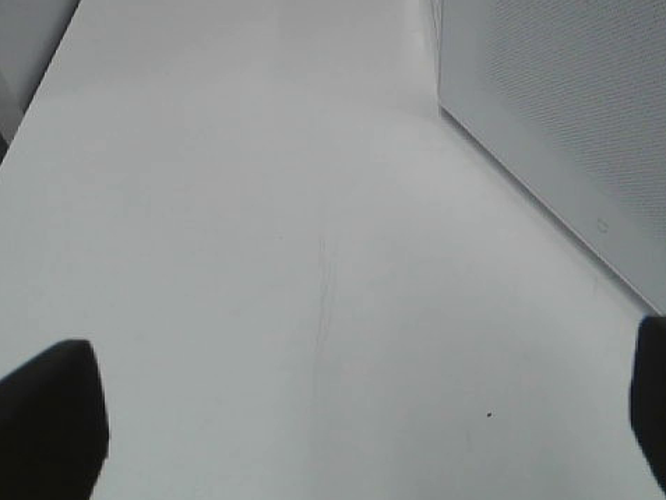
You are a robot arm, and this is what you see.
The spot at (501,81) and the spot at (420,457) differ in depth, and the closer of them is the spot at (420,457).
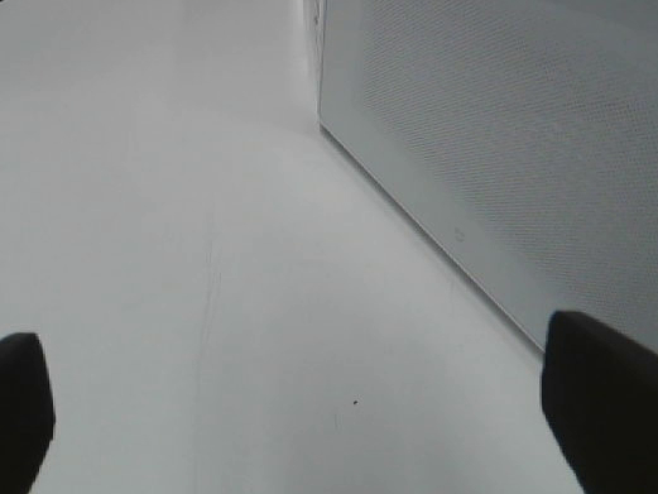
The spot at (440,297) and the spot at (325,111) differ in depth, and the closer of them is the spot at (440,297).
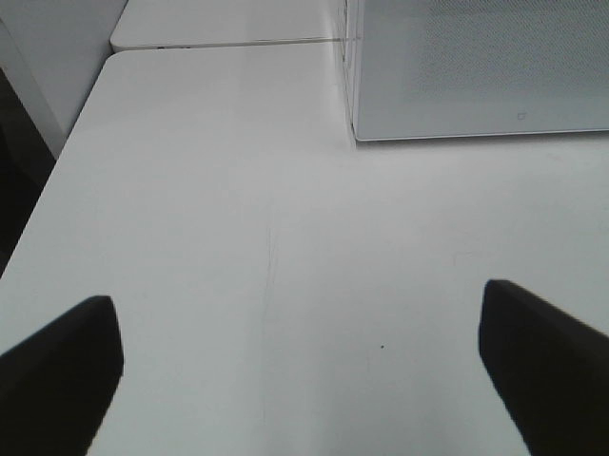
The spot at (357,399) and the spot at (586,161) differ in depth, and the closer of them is the spot at (357,399).
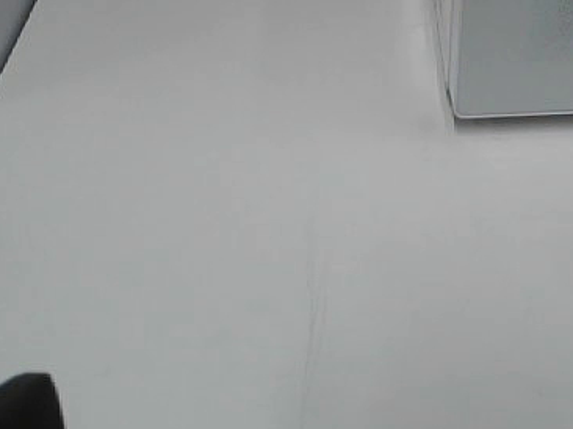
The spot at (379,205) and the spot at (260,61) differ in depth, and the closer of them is the spot at (379,205).
